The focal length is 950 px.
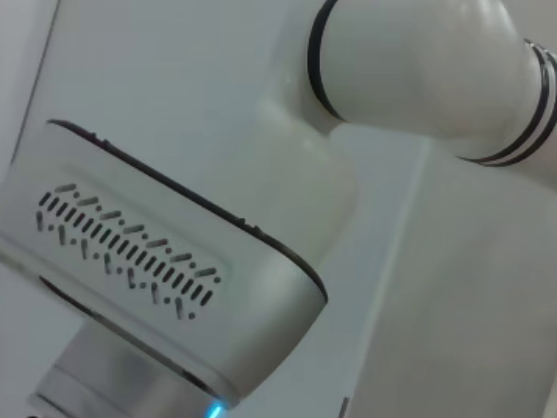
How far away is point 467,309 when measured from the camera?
1.99m

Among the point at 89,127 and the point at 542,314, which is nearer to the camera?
the point at 89,127

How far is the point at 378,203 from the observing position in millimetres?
933

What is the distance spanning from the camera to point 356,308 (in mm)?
932

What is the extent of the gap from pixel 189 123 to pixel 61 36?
16.3 cm

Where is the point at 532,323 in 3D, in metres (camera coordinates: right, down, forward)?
(0.526, 0.239, 1.989)

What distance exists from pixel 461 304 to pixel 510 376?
0.18 m

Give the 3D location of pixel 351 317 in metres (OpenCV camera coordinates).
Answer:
(0.072, 0.107, 0.931)

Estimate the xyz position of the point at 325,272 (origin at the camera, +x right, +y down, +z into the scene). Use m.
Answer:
(0.046, 0.062, 0.933)

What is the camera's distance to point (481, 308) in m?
1.99

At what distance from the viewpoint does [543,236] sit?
1989 millimetres

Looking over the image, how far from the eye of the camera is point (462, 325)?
1989 millimetres

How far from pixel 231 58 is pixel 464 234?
1.14m

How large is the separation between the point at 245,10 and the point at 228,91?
0.08 meters

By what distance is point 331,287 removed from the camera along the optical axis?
0.93 meters

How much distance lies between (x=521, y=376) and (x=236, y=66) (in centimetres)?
126.8

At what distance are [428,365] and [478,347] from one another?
110 mm

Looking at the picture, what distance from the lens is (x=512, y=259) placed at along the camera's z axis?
78.39 inches

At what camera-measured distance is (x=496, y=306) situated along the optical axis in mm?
1990
